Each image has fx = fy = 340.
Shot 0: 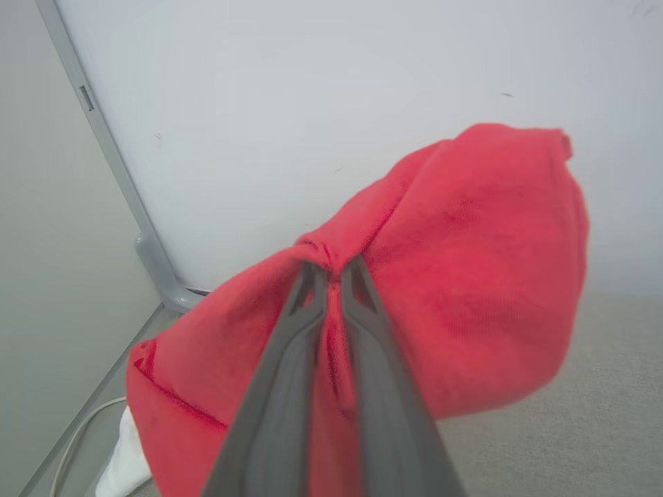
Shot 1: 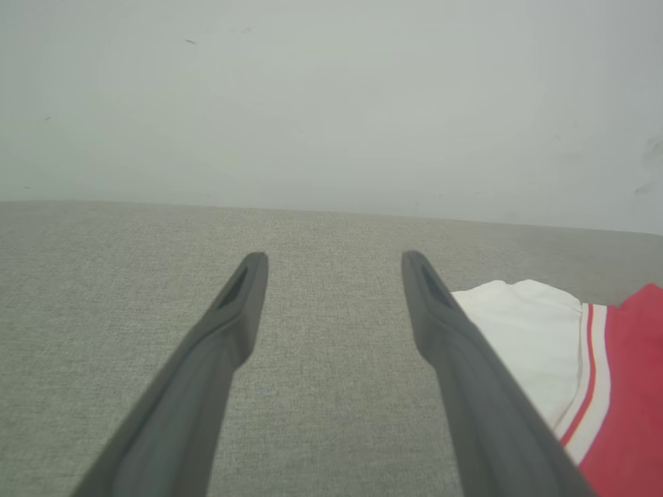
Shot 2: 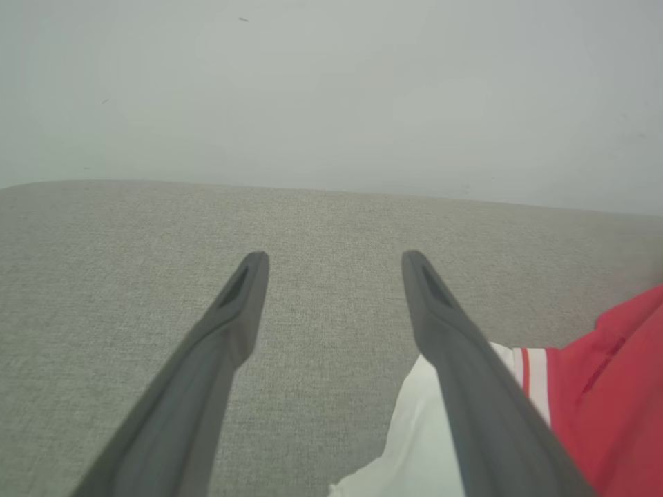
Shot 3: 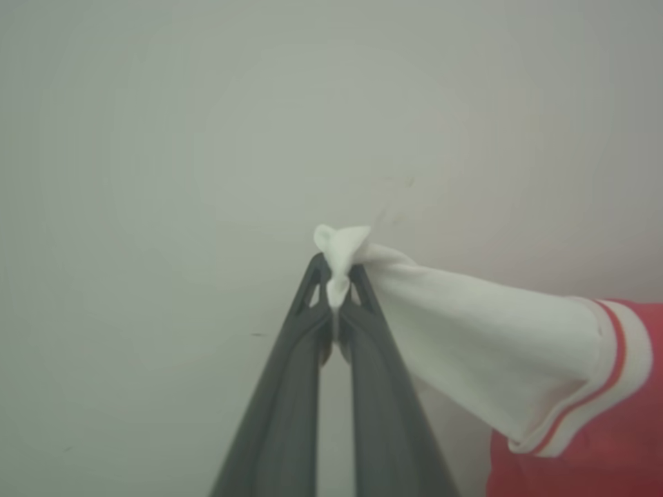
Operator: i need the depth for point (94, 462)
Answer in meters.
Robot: 0.371
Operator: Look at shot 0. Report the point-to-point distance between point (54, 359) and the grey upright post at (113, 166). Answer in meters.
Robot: 0.328
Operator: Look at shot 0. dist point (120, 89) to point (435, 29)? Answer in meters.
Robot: 0.519
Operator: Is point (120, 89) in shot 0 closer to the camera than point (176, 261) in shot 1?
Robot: no
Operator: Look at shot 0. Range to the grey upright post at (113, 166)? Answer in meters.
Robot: 0.588
